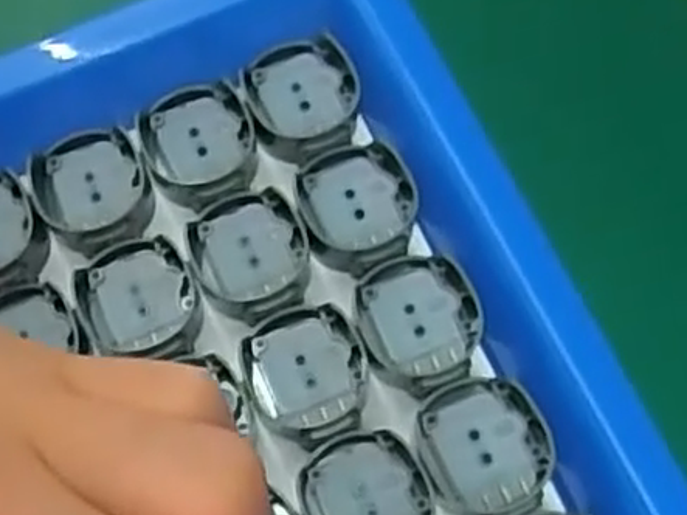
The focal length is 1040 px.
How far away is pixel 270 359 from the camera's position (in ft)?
0.717

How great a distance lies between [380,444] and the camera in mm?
211

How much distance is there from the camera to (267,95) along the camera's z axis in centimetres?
24.1

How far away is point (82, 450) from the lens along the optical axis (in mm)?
152

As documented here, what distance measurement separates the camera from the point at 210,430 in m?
0.159

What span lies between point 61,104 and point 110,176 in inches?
0.75

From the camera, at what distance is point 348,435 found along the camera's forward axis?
0.212 m

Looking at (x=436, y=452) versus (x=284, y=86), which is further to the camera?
(x=284, y=86)

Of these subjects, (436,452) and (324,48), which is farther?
(324,48)

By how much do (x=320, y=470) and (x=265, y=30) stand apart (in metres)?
0.100

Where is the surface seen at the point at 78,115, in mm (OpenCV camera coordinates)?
(-60, -32, 234)

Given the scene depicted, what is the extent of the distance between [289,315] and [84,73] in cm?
7.0

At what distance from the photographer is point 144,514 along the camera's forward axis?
0.493 ft

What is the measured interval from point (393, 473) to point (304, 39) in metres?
0.100

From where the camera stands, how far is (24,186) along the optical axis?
9.14 inches

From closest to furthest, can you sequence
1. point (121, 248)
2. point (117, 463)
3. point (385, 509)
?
point (117, 463) → point (385, 509) → point (121, 248)

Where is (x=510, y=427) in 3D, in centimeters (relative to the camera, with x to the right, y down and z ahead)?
(3.4, 3.4, 21.0)

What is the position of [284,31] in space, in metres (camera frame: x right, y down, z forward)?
(-0.013, -0.051, 0.239)

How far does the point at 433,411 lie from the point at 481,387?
0.011 metres

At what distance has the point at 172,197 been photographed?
237 millimetres

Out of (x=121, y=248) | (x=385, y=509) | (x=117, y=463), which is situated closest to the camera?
(x=117, y=463)

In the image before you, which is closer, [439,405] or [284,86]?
[439,405]

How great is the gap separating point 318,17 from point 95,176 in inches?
2.43
